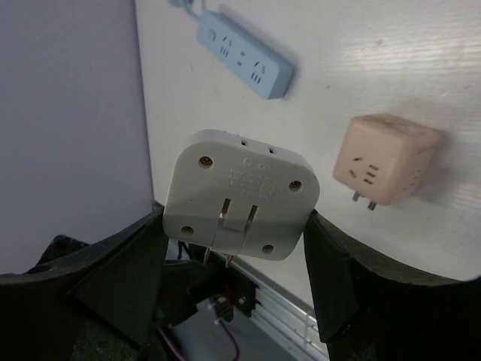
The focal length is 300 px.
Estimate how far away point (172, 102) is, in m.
0.580
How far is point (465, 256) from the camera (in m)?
0.241
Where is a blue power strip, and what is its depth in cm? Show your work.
Pixel: (244, 63)
Edges: (218, 58), (240, 27)
Apparent size = √((240 − 218)² + (58 − 27)²) = 38 px
True size ≈ 4.8 cm
Distance = focal length × true size / apparent size = 300 × 4.8 / 38 = 37.9 cm
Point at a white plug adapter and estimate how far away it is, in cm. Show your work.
Pixel: (240, 192)
Edges: (172, 177), (308, 217)
Apparent size = √((308 − 172)² + (217 − 177)²) = 142 px
True size ≈ 6.3 cm
Distance = focal length × true size / apparent size = 300 × 6.3 / 142 = 13.3 cm
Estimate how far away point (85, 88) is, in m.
0.614
